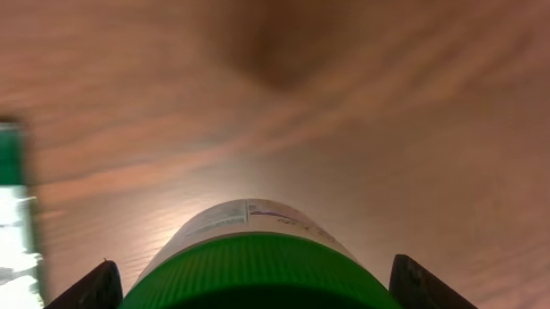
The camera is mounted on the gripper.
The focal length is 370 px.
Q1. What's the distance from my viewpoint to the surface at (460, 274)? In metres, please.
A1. 0.279 m

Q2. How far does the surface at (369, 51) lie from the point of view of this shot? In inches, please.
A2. 9.5 in

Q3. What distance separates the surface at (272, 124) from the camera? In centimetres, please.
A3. 24.8 cm

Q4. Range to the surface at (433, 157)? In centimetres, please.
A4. 25.8 cm

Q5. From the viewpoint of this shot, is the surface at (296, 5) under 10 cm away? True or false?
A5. false

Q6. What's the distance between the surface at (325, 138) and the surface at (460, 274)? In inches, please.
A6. 5.7 in

